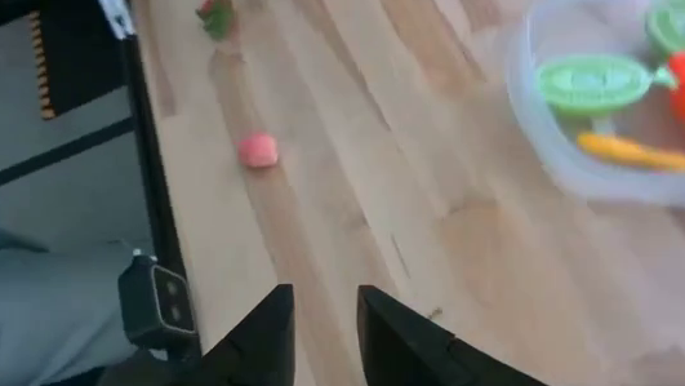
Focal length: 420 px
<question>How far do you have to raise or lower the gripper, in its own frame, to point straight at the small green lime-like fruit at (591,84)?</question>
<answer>Up by 1.9 inches</answer>
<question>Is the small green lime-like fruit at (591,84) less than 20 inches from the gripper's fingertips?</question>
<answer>Yes</answer>
